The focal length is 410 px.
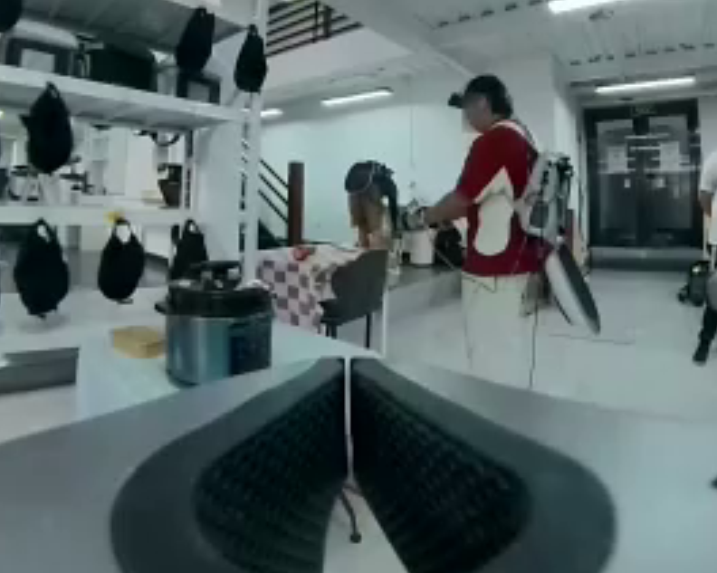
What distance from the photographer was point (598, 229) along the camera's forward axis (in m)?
5.150

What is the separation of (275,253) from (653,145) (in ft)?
17.107

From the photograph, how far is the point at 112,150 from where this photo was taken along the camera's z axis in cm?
485.7

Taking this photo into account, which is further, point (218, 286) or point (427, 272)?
point (427, 272)

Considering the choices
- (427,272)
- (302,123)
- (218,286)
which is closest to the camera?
(218,286)

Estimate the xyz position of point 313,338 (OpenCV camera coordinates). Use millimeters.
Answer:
(-139, 165, 1333)

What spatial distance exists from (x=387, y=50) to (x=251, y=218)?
3.550 metres

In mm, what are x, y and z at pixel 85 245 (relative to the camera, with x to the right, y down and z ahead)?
(-3440, -330, 4665)

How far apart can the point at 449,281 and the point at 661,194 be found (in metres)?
3.111

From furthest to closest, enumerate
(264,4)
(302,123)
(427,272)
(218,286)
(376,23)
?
1. (302,123)
2. (427,272)
3. (376,23)
4. (264,4)
5. (218,286)

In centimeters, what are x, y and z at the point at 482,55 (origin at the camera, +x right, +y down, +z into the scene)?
(152.8, -265.8, 423.3)

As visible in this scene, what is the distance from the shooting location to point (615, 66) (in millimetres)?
4198

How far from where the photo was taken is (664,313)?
366.2cm

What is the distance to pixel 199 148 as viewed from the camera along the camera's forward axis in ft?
6.459

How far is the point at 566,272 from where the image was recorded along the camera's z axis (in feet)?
5.522

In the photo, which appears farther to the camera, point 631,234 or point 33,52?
point 631,234

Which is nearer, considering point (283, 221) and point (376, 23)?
point (376, 23)

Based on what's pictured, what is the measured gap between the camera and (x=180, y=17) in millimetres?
1361

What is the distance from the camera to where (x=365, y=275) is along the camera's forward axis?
241.0cm

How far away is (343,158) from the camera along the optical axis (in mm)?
5474

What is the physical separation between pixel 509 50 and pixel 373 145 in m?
2.135

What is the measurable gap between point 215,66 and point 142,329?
124.1 centimetres

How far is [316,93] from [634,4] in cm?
416.9
